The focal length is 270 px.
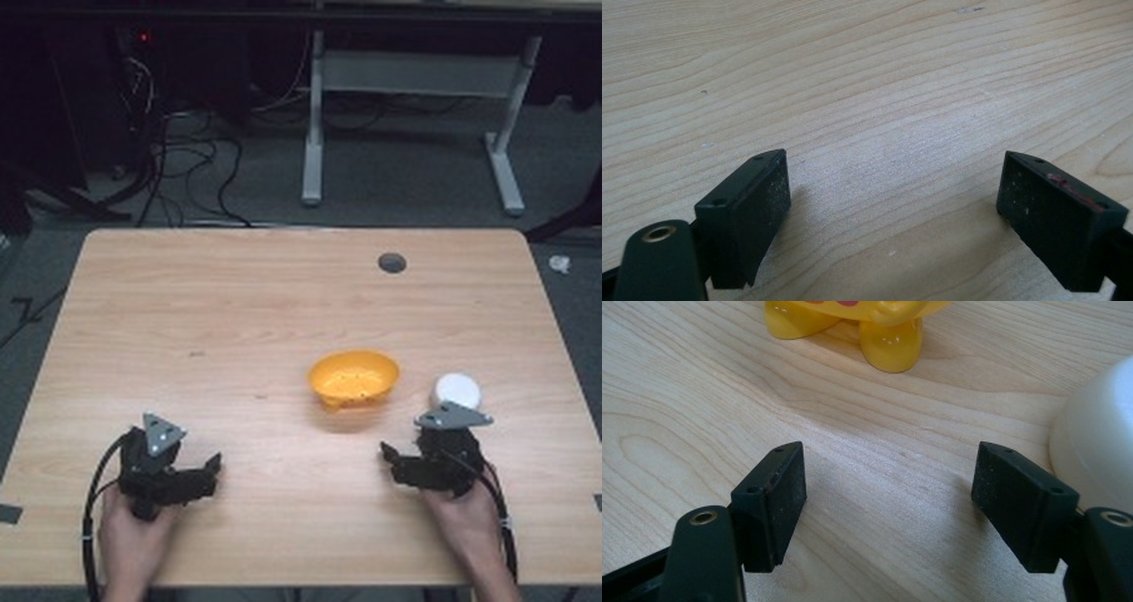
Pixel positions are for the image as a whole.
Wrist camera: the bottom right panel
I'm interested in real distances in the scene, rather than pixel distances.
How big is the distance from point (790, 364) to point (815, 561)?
96 mm

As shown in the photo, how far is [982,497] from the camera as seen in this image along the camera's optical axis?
0.09m

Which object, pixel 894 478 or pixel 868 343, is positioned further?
pixel 868 343

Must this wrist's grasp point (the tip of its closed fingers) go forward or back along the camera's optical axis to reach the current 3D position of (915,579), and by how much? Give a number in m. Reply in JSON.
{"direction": "back", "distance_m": 0.021}

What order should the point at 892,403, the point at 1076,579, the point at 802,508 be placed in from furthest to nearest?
1. the point at 892,403
2. the point at 802,508
3. the point at 1076,579

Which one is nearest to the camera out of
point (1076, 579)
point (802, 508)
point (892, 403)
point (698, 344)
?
point (1076, 579)

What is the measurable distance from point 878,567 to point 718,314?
0.543 ft

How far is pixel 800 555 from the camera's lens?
95 mm

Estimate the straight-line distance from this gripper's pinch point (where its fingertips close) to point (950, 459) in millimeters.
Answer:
26

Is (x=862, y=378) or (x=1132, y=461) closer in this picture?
(x=1132, y=461)

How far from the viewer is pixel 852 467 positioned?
0.11m

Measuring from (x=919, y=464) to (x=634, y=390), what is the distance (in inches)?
5.54

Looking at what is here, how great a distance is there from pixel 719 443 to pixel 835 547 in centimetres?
6.7

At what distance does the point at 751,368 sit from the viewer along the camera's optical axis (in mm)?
138

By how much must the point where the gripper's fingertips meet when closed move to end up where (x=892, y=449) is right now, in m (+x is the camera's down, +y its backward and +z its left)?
(-0.007, -0.003, -0.002)

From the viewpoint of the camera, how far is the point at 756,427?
0.397 feet

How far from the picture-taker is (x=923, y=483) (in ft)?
0.35

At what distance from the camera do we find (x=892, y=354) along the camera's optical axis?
0.424 feet

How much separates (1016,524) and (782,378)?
0.12 m

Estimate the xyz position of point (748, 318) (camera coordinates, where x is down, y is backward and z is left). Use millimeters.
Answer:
(-76, -157, 69)

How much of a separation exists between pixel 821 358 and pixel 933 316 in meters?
0.07

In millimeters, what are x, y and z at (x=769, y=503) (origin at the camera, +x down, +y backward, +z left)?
(12, -65, 23)

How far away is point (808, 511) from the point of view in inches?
4.05

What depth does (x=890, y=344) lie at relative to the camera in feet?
0.42

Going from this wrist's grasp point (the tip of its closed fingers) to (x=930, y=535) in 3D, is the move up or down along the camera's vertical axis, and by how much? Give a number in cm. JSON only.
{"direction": "down", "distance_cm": 2.4}

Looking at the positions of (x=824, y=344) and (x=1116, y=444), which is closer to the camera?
(x=1116, y=444)

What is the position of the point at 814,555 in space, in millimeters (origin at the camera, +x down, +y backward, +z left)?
(37, -95, 18)
